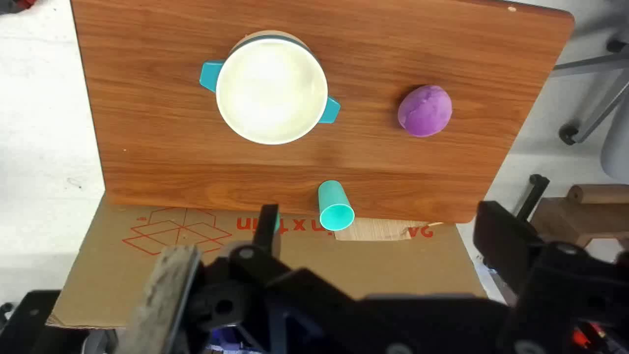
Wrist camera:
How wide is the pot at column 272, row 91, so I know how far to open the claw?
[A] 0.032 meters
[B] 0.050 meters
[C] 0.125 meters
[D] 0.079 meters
C
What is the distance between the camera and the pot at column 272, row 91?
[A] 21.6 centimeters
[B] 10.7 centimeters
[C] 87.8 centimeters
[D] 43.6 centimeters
D
